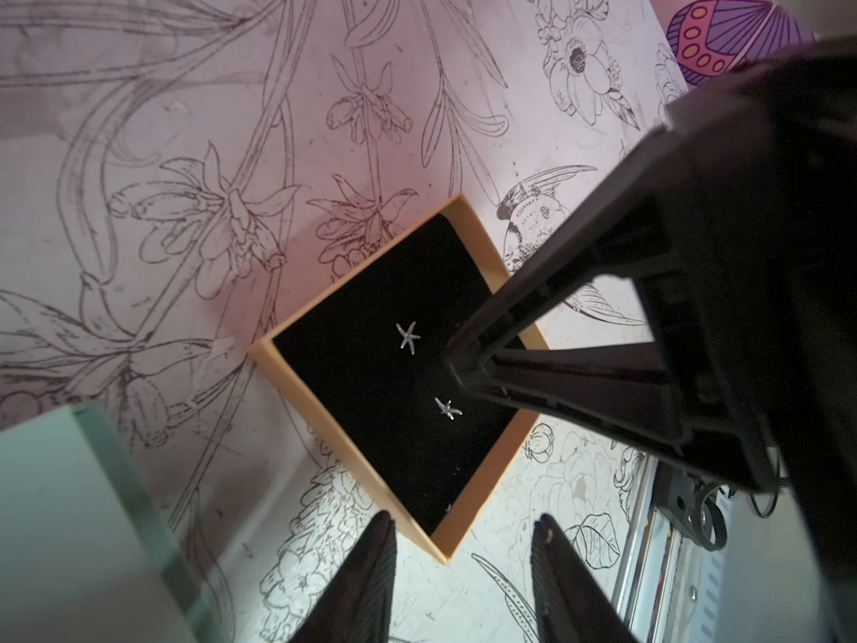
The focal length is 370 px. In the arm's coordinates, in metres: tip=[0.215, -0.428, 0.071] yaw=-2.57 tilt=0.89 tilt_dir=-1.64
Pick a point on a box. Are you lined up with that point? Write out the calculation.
Box: at (427, 458)
Going straight down, the gripper lands at: (393, 502)
Error right in the image ≈ 0.013 m
Error up in the image ≈ 0.013 m
Image right, in the arm's axes = (cos(yaw), sin(yaw)) = (cos(-2.57), sin(-2.57)) = (-0.841, -0.541)
Image up, in the arm's axes = (-sin(yaw), cos(yaw)) = (0.541, -0.841)
Move = error right × image right + error up × image up = 0.013 × (-0.841, -0.541) + 0.013 × (0.541, -0.841) = (-0.004, -0.018) m
New position = tip + move = (0.215, -0.428) + (-0.004, -0.018) = (0.211, -0.446) m
Length of the move = √((-0.004)² + (-0.018)²) = 0.018 m
Lined up (within 0.02 m)? 0.018 < 0.02, so yes
